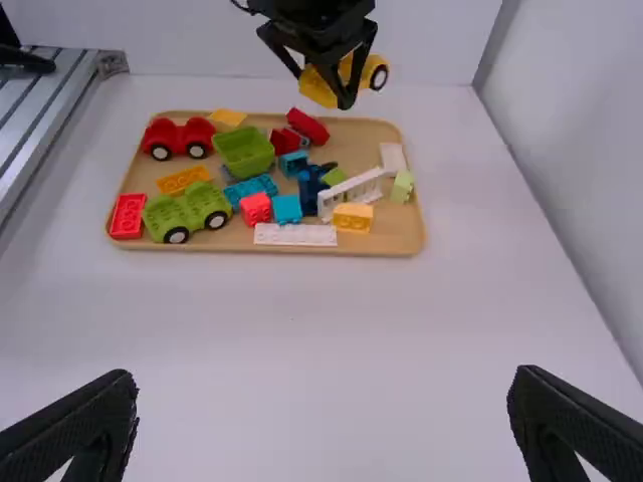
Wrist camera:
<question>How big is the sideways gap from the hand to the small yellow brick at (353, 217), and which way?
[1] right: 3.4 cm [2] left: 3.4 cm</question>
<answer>1</answer>
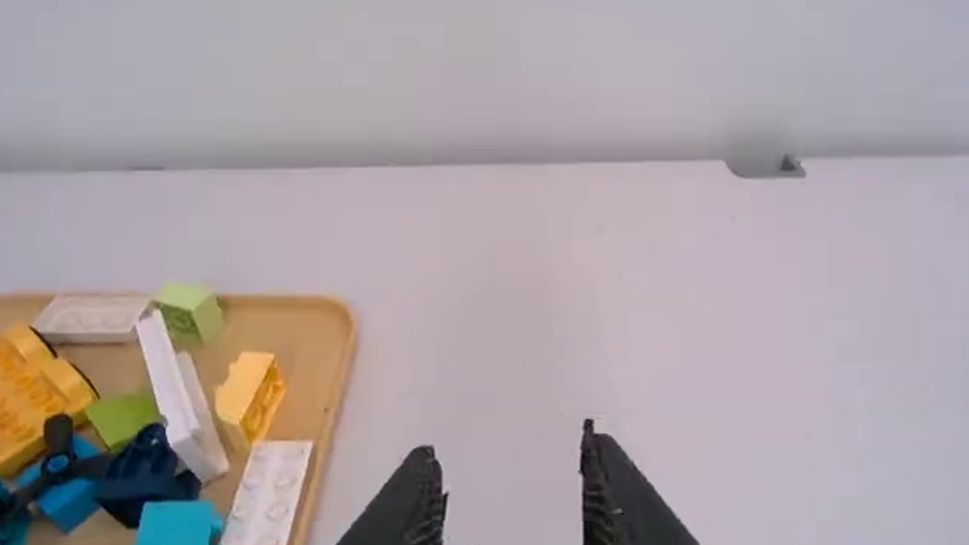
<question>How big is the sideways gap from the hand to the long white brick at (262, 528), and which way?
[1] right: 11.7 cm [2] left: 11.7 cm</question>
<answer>2</answer>
